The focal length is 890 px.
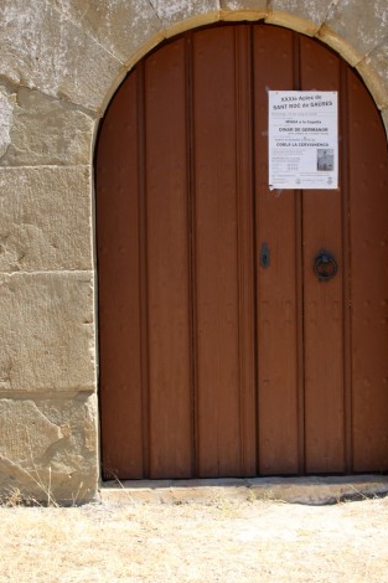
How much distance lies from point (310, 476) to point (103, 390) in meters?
0.89

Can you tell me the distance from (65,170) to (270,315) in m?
0.98

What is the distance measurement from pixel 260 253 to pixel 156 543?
1147 millimetres

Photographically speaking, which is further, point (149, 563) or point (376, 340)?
point (376, 340)

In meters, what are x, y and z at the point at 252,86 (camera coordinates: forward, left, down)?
(3.45, -0.23, -0.81)

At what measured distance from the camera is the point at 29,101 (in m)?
3.26

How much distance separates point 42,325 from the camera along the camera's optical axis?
333cm

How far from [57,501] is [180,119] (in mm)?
1524

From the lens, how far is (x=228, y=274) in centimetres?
351

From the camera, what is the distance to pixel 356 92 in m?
3.45

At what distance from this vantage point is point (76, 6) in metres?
3.22

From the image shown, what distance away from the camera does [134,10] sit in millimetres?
3211

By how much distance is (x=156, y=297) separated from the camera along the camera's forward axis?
11.5ft

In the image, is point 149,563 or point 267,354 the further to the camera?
point 267,354

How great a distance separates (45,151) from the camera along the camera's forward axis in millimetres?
3270

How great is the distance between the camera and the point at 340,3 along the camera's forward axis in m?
3.22

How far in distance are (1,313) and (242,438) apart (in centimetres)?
106

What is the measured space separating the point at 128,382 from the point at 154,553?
75 cm

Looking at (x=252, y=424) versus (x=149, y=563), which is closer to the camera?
(x=149, y=563)

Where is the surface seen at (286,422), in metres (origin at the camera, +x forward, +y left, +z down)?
(3.57, -0.37, 0.52)

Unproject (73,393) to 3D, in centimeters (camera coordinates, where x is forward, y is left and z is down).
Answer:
(336, 44, 38)
